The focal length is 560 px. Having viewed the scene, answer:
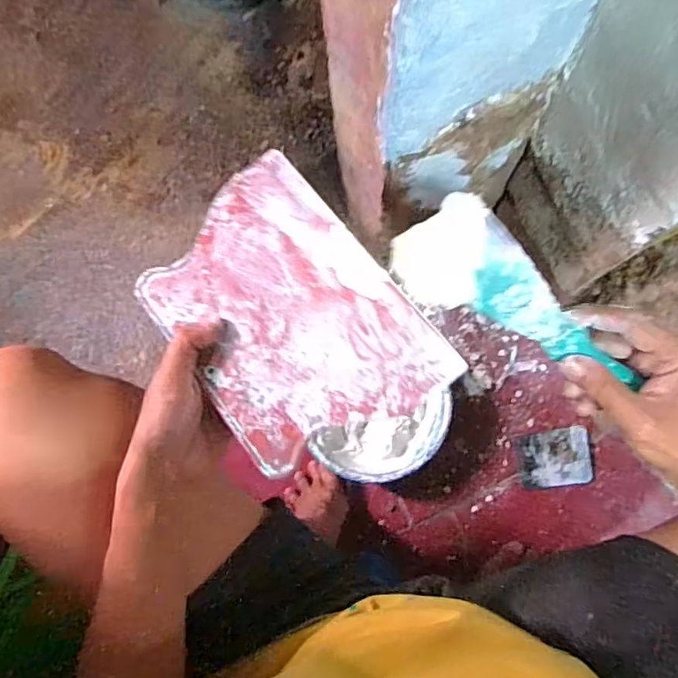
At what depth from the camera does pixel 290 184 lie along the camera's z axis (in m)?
0.412

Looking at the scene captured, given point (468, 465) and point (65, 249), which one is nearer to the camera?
point (468, 465)

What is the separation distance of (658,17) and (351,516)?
2.057ft

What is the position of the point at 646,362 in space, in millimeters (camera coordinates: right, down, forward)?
(189, 15, 337)

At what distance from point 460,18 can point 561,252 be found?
375 mm

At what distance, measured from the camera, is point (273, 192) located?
412mm

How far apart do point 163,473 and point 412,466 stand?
0.411 metres

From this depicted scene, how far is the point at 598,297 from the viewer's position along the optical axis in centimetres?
72.9

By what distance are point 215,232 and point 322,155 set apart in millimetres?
537

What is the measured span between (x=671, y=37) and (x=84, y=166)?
81.7 centimetres

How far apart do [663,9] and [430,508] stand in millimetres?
606

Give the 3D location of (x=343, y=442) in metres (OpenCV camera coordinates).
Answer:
(0.008, 0.145, 0.769)

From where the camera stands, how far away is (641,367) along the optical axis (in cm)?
34.1

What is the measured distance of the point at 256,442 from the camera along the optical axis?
0.360 m

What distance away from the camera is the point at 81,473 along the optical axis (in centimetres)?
39.6

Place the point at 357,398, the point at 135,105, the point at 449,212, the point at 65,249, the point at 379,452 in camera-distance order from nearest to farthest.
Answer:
the point at 449,212 → the point at 357,398 → the point at 379,452 → the point at 65,249 → the point at 135,105

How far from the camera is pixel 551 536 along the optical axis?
2.463ft

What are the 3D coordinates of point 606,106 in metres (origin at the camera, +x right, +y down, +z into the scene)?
(0.232, -0.199, 0.492)

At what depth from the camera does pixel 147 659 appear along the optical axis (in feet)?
1.204

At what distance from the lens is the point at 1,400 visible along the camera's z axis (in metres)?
0.378

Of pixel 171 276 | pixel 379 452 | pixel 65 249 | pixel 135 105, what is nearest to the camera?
pixel 171 276

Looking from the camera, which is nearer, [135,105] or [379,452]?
[379,452]

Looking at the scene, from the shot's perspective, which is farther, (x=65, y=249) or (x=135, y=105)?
(x=135, y=105)
